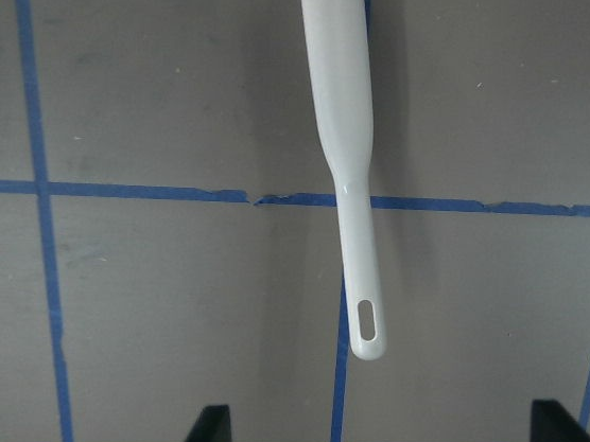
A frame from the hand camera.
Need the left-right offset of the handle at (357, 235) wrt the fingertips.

Left 3 mm.

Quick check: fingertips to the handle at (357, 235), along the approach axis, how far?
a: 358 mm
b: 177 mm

b: 177 mm

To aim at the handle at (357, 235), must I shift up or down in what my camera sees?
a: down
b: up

b: up

